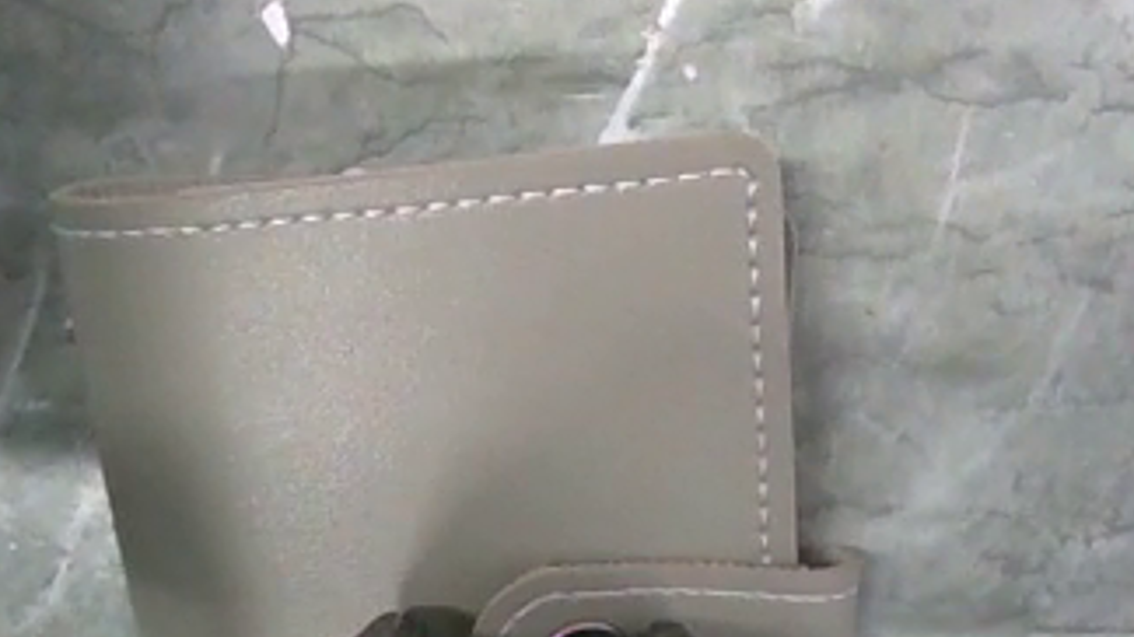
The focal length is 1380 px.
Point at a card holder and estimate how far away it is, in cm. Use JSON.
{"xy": [481, 390], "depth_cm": 13.9}
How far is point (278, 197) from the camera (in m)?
0.13
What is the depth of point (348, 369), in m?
0.14
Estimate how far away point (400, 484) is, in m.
0.14
